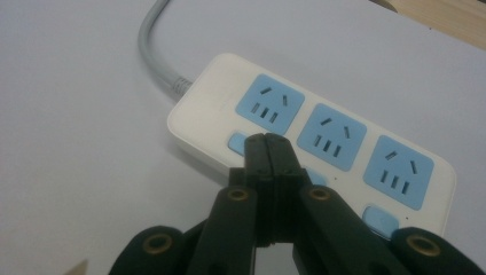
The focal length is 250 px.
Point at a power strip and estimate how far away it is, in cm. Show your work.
Position in the image: (393, 180)
Opposite edges: (187, 92), (445, 221)
Apparent size = √((445 − 187)² + (221 − 92)²) = 288 px
Real size ≈ 16.4 cm
Distance from the camera = focal length × real size ÷ apparent size = 250 × 16.4 ÷ 288 = 14.2 cm
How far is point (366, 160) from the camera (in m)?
0.144
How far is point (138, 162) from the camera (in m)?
0.170
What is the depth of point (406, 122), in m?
0.191
